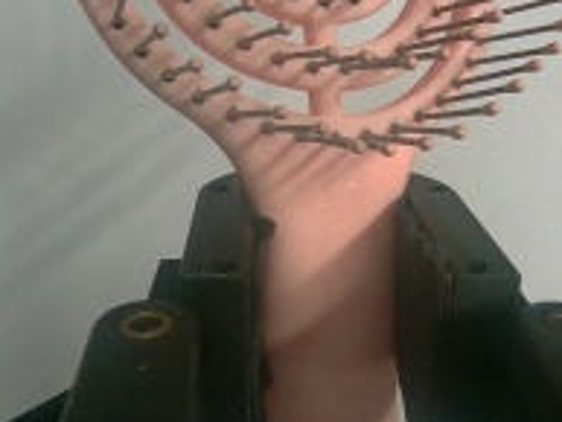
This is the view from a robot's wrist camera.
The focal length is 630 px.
closest between pixel 228,251 and pixel 508,216: Pixel 228,251.
pixel 333,368 depth: 3.6 inches.
pixel 540,243 camera distance: 9.2 inches.
pixel 560,4 distance to camera: 10.5 inches.
pixel 441,213 distance from viewpoint: 3.6 inches.
